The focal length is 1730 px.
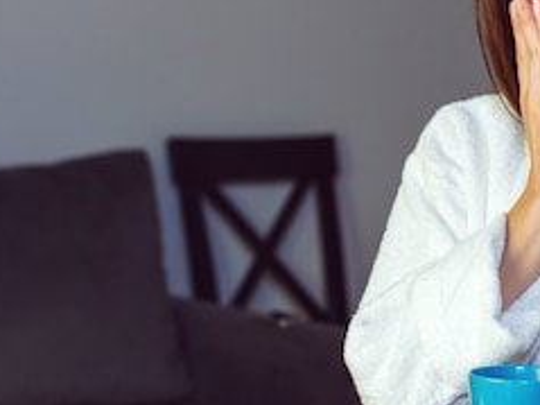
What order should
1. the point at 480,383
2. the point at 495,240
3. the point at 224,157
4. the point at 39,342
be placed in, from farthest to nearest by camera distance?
the point at 224,157 → the point at 39,342 → the point at 495,240 → the point at 480,383

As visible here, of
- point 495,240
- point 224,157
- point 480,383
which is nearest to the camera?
point 480,383

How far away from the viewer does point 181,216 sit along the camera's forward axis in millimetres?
3607

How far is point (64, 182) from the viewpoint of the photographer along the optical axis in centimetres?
317

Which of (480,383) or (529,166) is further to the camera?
(529,166)

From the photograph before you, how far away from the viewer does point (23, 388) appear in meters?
2.94

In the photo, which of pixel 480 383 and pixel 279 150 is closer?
pixel 480 383

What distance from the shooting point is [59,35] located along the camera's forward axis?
3.45 m

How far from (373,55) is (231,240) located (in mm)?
549

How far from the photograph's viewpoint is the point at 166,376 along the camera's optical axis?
3.09 meters

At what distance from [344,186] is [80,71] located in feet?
2.33

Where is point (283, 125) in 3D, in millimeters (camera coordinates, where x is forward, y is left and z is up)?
(3766, -30, 167)

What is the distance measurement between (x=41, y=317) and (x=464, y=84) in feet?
4.79

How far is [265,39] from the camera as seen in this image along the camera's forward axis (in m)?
3.72

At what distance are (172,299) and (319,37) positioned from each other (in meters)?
0.81

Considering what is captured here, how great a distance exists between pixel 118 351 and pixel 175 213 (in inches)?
25.0

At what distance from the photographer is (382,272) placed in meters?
1.64

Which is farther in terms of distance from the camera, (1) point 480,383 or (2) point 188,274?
(2) point 188,274

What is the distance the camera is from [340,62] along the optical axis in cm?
384

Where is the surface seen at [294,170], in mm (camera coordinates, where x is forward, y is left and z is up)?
(3729, -54, 68)

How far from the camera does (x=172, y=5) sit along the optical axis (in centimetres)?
359

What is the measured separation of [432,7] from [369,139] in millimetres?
354

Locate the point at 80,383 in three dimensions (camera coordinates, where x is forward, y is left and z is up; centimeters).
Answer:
(299, 32, -31)
